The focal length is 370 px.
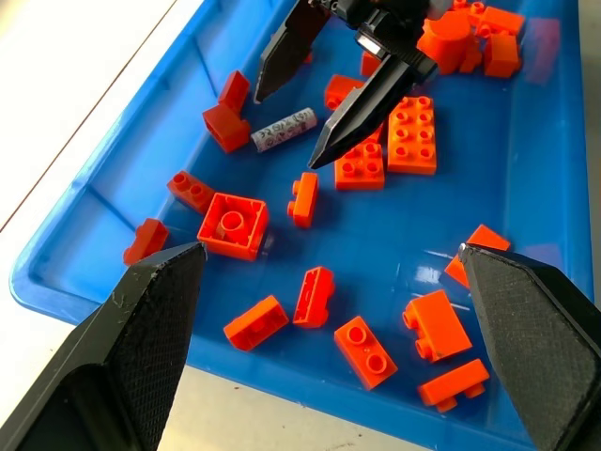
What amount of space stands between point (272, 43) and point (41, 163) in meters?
0.177

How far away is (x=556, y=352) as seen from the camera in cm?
6.3

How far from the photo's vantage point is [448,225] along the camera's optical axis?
0.721 ft

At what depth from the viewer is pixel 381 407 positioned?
0.425 feet

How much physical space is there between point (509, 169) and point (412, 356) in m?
0.137

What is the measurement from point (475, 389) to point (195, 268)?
0.144m

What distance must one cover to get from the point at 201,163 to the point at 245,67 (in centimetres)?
9.4

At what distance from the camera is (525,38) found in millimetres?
277

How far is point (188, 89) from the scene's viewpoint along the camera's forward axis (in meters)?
0.232

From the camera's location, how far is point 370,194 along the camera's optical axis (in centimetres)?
23.3

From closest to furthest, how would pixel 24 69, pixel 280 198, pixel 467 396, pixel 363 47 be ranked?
1. pixel 467 396
2. pixel 363 47
3. pixel 280 198
4. pixel 24 69

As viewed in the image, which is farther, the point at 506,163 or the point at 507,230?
the point at 506,163

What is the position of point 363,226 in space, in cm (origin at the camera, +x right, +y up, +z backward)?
(3.8, 0.0, -22.3)

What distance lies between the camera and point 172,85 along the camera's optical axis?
0.717 ft

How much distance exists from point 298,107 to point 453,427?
21.8 cm

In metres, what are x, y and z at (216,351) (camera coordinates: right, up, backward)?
(-0.032, -0.048, -0.141)

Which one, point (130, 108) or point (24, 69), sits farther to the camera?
point (24, 69)

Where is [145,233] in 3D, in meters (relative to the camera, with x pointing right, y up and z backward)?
(-0.087, -0.004, -0.210)

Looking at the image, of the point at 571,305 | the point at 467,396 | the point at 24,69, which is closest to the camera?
the point at 571,305

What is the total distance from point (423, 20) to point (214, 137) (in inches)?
5.73

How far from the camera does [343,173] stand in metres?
0.228

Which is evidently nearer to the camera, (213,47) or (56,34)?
(213,47)

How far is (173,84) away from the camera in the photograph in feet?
0.716
